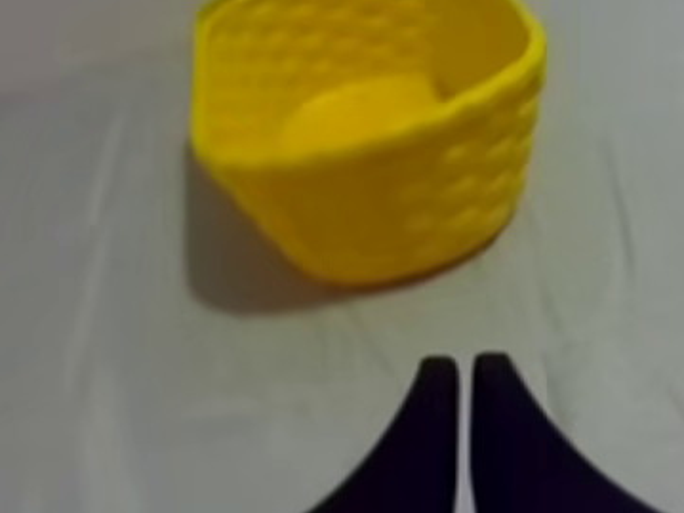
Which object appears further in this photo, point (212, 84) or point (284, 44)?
point (284, 44)

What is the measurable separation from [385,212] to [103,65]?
45.6 centimetres

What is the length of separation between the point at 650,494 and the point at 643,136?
26.3 cm

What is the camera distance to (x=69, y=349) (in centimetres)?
45.4

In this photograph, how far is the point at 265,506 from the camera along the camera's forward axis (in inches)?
13.59

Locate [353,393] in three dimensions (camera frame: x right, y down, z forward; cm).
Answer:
(0.5, 7.1, 38.1)

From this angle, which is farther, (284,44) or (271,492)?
(284,44)

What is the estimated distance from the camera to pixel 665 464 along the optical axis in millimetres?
304

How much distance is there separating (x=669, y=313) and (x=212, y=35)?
13.25 inches

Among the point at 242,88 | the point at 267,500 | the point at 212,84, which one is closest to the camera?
the point at 267,500

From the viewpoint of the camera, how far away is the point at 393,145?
34.0 centimetres

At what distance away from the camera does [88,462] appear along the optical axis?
1.275 ft

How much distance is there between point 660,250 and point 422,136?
16.3cm

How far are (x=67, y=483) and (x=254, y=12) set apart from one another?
33.5 centimetres

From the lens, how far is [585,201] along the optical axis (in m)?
0.437

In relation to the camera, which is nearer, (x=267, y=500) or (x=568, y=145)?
(x=267, y=500)

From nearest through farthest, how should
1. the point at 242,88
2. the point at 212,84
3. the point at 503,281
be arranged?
the point at 503,281
the point at 212,84
the point at 242,88

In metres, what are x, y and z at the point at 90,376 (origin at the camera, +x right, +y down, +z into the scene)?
(-0.157, 0.074, 0.434)

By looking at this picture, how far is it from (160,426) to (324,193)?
0.161 m

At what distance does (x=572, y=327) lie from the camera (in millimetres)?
375

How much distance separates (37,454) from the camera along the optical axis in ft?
1.318

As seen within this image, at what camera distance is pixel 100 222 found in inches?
21.30

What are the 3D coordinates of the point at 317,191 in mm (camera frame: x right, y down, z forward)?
(-12, -31, 355)
